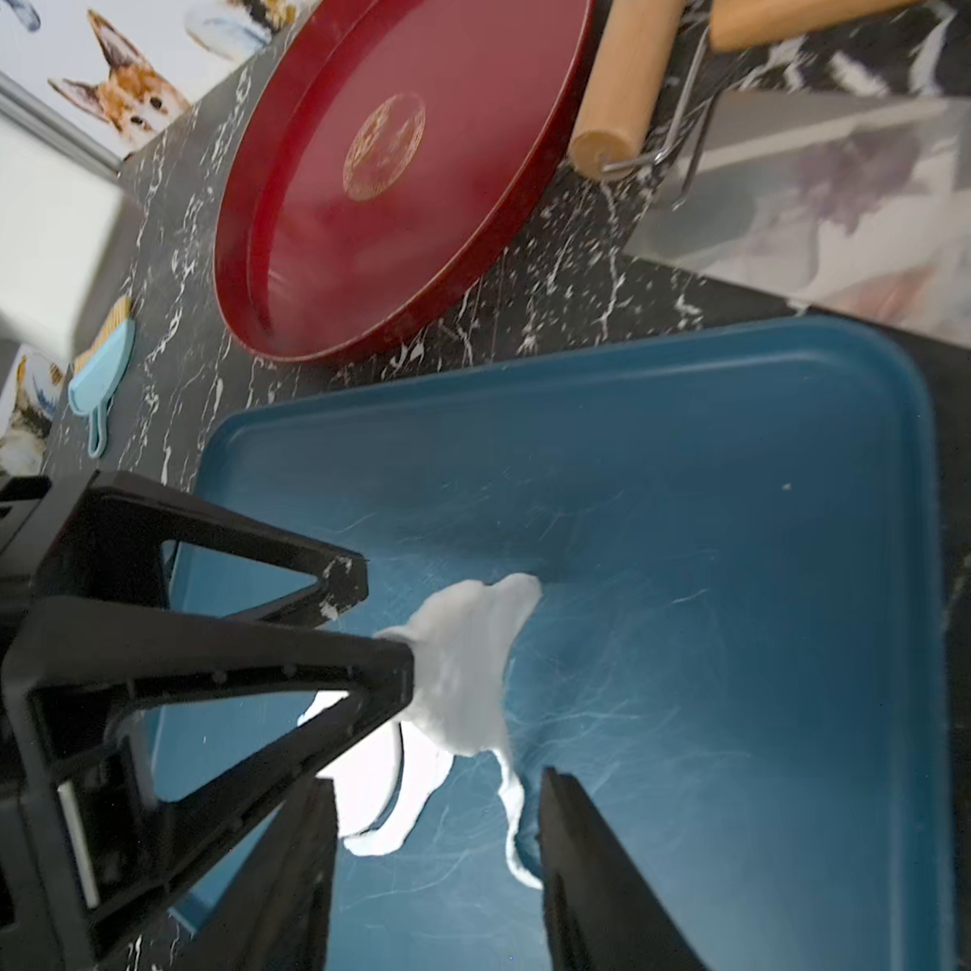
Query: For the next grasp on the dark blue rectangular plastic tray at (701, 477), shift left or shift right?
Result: Right.
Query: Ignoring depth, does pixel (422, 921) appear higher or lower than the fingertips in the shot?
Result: Lower.
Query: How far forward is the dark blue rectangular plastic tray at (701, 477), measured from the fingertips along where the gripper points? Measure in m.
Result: About 0.110 metres.
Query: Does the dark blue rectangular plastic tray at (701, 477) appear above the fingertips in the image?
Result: Yes.
